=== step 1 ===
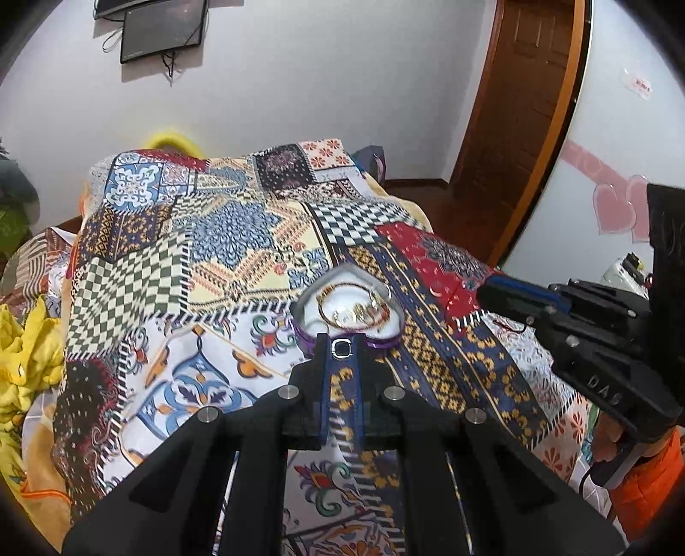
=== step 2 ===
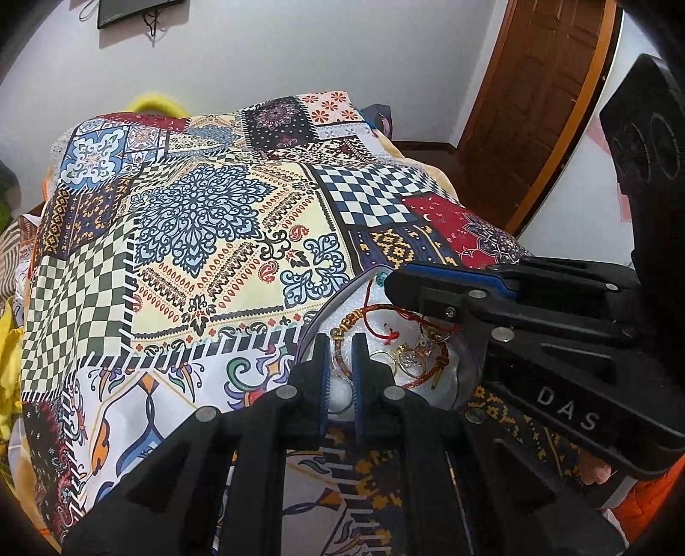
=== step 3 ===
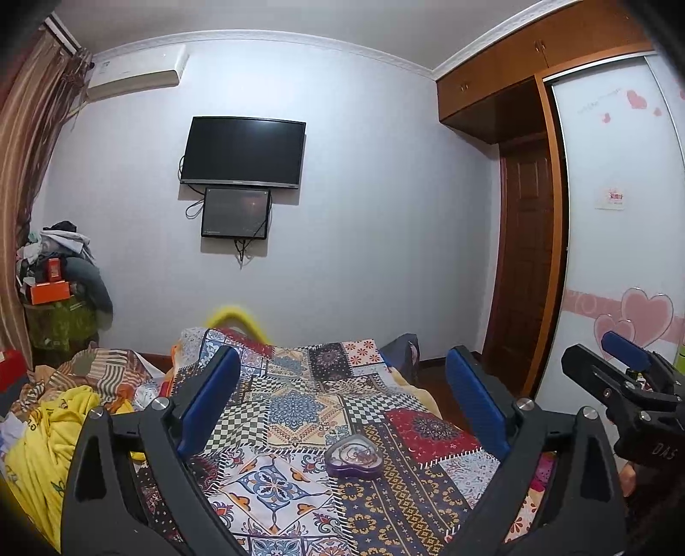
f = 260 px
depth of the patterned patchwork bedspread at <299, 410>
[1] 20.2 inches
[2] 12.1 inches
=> [1] 20.2 inches
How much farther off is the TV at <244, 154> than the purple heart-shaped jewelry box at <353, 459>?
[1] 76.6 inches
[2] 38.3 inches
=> [2] 38.3 inches
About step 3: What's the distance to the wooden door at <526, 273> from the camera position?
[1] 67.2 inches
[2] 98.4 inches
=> [1] 67.2 inches
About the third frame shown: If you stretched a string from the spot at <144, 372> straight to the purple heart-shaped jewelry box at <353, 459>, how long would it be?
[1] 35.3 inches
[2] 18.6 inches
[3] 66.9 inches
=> [1] 35.3 inches
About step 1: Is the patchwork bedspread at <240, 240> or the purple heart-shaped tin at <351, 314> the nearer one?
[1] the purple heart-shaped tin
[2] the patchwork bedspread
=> [1] the purple heart-shaped tin
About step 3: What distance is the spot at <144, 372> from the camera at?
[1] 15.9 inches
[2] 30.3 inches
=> [2] 30.3 inches
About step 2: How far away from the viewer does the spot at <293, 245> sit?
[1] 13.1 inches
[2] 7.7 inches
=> [2] 7.7 inches
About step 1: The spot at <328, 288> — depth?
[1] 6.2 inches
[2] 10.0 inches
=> [2] 10.0 inches
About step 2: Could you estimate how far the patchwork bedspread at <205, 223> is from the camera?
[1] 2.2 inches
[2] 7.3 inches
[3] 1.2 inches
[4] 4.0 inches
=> [2] 7.3 inches
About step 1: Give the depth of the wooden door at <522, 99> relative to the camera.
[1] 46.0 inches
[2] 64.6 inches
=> [1] 46.0 inches
